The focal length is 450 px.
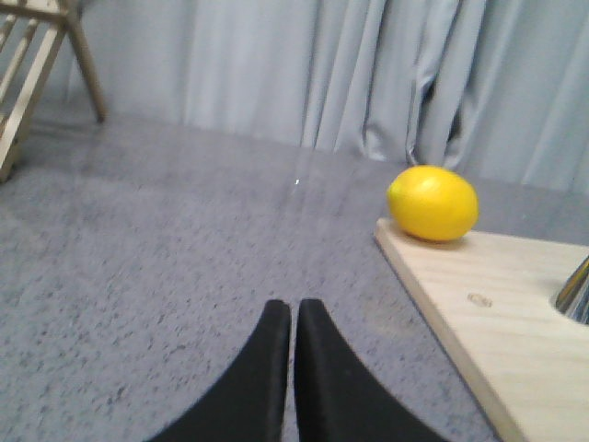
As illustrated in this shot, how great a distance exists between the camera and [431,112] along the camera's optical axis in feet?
2.484

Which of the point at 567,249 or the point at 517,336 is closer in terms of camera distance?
the point at 517,336

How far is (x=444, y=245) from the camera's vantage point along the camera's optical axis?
1.374ft

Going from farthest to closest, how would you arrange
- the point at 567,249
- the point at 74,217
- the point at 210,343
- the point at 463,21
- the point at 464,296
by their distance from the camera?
the point at 463,21
the point at 567,249
the point at 74,217
the point at 464,296
the point at 210,343

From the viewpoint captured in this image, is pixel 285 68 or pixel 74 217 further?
pixel 285 68

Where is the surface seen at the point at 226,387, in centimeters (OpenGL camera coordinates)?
(-1.1, -3.0, -7.5)

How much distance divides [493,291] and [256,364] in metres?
0.315

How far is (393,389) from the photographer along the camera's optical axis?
0.254m

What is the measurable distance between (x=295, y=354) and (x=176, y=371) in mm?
147

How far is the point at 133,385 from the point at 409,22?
2.093 ft

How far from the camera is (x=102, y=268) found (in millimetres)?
311

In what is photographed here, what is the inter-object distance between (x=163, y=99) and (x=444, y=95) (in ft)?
1.487

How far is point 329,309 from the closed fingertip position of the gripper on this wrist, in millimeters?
205

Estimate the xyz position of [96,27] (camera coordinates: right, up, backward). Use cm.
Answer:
(-29.3, 25.8, -67.5)

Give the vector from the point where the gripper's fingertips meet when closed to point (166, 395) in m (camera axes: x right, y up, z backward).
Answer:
(-0.062, -0.060, -0.104)

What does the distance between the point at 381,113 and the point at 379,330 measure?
0.518 meters

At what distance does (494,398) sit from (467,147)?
0.607 metres

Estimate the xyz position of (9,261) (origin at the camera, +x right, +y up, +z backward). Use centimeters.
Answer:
(-18.6, -3.8, -29.9)

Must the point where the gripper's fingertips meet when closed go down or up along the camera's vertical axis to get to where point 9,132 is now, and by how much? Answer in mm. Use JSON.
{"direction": "up", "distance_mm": 96}

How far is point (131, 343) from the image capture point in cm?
24.8

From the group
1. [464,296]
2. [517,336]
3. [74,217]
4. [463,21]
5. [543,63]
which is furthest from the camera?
[543,63]

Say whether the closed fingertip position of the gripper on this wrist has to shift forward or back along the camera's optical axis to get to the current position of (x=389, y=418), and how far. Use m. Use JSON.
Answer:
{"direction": "back", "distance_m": 0.049}

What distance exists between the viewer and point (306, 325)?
99mm

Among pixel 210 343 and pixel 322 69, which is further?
pixel 322 69

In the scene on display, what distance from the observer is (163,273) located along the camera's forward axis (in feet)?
1.048

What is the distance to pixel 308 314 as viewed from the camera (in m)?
0.104

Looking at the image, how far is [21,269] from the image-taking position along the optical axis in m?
0.293
